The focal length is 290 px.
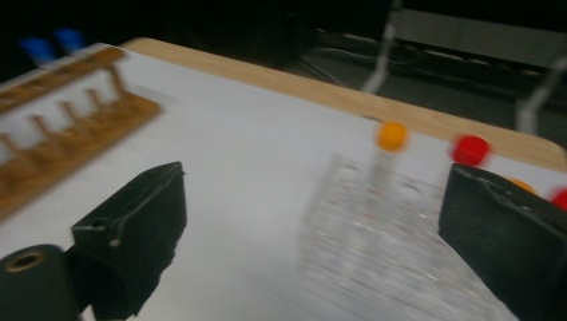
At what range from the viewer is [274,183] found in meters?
0.321

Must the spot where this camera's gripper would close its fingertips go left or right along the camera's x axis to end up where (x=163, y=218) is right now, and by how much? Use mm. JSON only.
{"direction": "left", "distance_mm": 39}

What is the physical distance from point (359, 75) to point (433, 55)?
1.923ft

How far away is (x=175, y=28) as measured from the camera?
61.69 inches

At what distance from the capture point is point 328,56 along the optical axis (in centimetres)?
192.5

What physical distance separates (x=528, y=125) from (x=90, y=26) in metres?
1.950

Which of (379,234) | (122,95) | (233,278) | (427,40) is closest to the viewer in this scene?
(233,278)

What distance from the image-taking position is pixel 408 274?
0.238 meters

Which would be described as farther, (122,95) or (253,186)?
(122,95)

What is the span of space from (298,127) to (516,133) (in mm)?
317

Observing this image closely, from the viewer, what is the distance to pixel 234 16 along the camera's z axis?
1.503 metres

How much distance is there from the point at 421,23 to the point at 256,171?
150.7 cm

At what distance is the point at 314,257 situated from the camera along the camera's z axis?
259mm

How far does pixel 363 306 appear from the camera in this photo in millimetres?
230

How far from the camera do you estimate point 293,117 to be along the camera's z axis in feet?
1.344

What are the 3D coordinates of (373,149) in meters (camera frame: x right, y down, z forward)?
(0.113, -0.014, 0.362)

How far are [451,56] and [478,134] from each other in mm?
1790

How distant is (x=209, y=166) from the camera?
340 mm

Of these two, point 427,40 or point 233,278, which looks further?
point 427,40

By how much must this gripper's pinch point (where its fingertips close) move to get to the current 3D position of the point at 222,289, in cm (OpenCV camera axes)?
(-5.9, 10.1, 12.7)

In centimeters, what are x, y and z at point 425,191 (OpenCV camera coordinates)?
(15.4, 3.5, 31.3)

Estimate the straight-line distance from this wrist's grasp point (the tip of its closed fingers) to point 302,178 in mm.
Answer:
215

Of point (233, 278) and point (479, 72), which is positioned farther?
point (479, 72)

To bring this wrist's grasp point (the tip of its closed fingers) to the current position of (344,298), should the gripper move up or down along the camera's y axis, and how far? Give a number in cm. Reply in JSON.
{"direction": "down", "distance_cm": 10.6}

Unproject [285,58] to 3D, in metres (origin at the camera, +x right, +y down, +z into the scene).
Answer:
(0.015, -0.609, 1.737)

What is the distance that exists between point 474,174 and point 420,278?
19.3cm

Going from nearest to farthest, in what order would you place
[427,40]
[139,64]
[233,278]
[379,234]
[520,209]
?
[520,209] → [233,278] → [379,234] → [139,64] → [427,40]
